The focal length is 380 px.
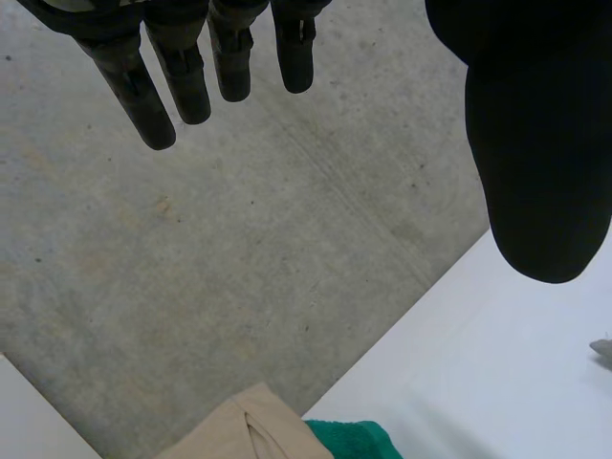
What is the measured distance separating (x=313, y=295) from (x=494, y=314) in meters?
0.286

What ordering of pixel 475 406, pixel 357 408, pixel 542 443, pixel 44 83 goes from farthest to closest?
pixel 44 83 → pixel 357 408 → pixel 475 406 → pixel 542 443

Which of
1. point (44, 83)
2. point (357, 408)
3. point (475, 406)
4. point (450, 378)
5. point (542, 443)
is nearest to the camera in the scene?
point (542, 443)

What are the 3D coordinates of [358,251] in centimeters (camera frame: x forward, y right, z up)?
(65.0, 8.8, -3.2)

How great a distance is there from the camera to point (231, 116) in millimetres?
634

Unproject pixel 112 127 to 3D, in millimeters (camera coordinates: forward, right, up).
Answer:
(605, -316, 171)

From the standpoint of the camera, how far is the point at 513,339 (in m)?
0.384

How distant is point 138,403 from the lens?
0.585 m

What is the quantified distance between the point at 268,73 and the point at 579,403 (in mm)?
611

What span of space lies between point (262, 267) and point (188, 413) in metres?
0.260

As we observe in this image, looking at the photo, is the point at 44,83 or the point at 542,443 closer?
the point at 542,443

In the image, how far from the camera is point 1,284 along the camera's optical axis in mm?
569

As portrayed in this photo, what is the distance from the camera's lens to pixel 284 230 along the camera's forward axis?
634 mm

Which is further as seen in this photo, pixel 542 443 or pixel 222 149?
pixel 222 149

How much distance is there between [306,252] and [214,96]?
1.005 feet

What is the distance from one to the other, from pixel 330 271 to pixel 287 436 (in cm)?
33.2

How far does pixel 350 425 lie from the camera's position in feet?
1.155

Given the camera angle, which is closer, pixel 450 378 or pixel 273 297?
pixel 450 378

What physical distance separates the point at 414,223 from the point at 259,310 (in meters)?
0.309

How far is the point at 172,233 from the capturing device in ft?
1.996

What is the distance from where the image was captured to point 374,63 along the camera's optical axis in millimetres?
676

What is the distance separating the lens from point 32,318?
0.572 meters

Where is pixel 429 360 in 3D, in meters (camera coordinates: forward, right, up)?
(0.468, 0.154, -0.161)
